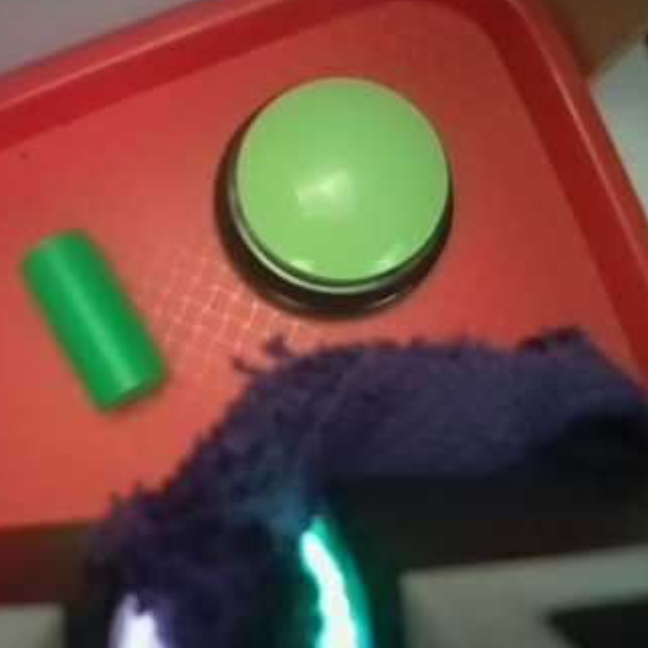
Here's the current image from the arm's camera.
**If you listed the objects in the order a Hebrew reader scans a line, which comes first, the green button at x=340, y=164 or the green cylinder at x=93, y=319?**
the green button

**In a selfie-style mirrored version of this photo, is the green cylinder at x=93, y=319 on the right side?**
yes

